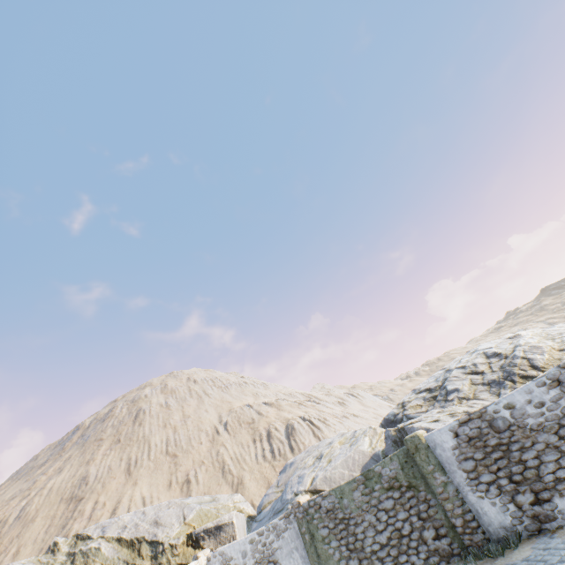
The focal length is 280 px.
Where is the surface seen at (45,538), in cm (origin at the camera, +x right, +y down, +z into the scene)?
(-2900, 3138, 3456)

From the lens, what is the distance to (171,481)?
39500mm

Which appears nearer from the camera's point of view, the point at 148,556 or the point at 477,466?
the point at 477,466

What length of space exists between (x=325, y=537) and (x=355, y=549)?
4.33ft

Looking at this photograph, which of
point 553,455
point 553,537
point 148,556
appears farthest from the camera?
point 148,556

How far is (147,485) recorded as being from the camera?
1548 inches

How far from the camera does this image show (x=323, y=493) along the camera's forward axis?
11.6 meters

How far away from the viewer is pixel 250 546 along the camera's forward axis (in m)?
12.8

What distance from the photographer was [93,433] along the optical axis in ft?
201

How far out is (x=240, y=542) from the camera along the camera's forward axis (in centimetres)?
1304

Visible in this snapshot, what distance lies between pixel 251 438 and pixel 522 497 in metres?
44.6

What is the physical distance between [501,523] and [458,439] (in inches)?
83.7

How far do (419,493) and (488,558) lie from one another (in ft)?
6.87

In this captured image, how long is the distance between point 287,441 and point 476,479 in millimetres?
37795

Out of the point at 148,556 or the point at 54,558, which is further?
the point at 54,558

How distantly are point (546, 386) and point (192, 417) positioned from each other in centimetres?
6163

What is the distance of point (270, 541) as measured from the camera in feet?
40.8

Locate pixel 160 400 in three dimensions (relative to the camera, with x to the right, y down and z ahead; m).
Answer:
(-28.67, 27.64, 66.25)

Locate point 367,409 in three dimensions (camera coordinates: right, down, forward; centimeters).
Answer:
(2077, 3089, 6888)

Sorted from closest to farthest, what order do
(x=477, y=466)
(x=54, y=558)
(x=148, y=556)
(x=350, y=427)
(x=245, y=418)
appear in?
1. (x=477, y=466)
2. (x=148, y=556)
3. (x=54, y=558)
4. (x=350, y=427)
5. (x=245, y=418)

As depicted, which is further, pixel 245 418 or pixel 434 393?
pixel 245 418

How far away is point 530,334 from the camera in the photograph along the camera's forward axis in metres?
17.8

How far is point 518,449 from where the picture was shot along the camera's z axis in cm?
803
